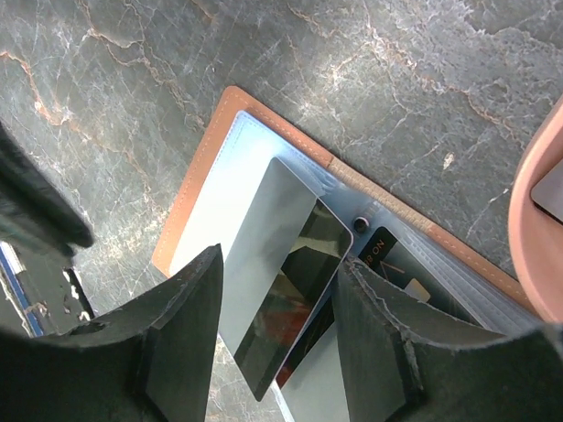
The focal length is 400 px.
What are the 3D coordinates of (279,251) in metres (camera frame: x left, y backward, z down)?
(0.001, -0.160, 0.016)

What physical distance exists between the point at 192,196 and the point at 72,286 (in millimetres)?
125

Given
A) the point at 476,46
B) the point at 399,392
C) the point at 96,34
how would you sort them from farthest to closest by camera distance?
the point at 96,34 > the point at 476,46 > the point at 399,392

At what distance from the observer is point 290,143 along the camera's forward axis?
162 millimetres

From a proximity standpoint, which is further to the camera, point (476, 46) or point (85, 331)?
point (476, 46)

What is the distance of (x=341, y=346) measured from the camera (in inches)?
4.77

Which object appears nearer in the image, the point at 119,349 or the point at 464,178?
the point at 119,349

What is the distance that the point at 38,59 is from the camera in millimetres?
231

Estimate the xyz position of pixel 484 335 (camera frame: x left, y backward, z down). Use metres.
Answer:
(-0.036, -0.069, 0.022)

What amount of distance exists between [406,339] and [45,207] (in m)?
0.116

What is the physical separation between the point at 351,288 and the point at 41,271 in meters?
0.247

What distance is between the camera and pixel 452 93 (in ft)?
0.431

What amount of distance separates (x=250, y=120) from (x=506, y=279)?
0.114 m

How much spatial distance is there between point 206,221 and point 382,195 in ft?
0.282

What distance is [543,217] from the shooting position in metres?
0.120

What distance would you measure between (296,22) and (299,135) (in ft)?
0.142

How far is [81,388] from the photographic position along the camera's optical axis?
0.164 feet

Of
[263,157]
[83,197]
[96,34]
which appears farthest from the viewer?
[83,197]

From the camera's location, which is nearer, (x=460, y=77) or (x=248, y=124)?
(x=460, y=77)

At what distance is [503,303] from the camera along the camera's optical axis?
0.440 ft

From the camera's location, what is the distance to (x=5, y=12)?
0.238 m

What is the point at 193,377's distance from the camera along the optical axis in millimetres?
98

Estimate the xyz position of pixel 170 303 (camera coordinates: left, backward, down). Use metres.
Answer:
(0.025, -0.089, 0.021)
